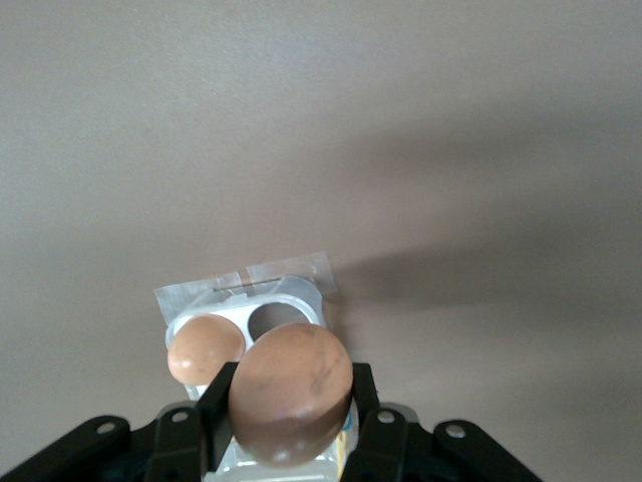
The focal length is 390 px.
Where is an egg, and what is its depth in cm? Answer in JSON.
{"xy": [291, 389], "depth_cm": 11.9}
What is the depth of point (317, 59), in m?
0.217
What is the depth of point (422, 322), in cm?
26.4
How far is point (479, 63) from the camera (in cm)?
20.8
